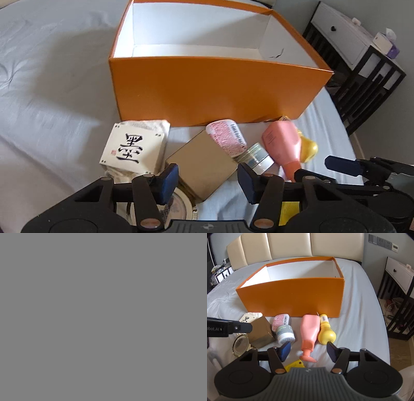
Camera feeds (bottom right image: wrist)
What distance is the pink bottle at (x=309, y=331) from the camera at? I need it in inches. Estimated at 7.7 in.
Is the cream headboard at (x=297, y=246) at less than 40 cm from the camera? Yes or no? No
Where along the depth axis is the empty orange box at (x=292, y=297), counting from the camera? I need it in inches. 8.6 in, roughly.
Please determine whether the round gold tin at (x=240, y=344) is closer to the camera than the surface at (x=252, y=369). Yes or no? No
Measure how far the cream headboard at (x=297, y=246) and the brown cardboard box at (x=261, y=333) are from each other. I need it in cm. Estimated: 89.0 cm.
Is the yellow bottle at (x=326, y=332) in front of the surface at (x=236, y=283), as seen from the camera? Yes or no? Yes
